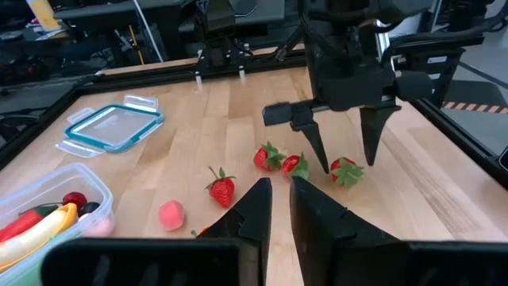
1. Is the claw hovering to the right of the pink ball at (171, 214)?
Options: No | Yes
Yes
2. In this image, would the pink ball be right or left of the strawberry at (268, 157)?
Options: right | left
left
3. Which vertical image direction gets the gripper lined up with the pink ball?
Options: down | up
down
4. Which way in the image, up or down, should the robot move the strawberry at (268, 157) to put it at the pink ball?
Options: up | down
down
